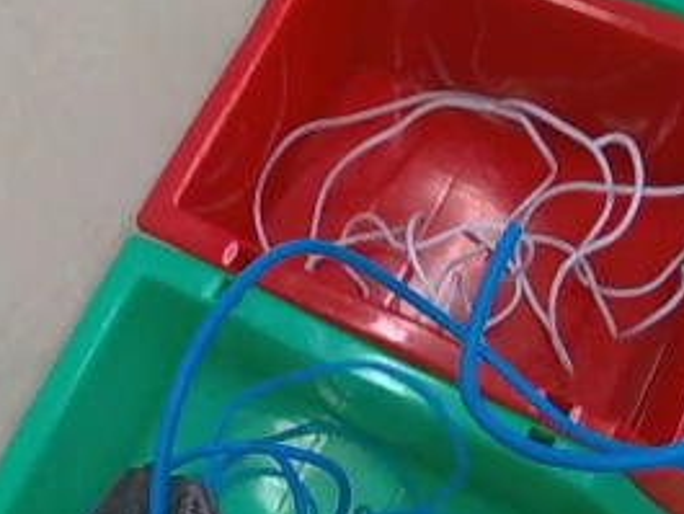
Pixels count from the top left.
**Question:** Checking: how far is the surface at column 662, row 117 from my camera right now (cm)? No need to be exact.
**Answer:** Roughly 33cm.

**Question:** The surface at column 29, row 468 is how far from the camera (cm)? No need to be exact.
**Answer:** Roughly 26cm.

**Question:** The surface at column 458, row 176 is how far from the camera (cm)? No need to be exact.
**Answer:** Roughly 36cm.

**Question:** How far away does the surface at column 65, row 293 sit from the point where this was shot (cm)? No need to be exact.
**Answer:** Roughly 36cm.

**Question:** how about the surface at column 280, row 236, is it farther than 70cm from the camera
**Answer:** No.

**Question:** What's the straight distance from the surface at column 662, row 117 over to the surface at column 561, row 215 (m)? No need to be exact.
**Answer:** Roughly 0.05m.

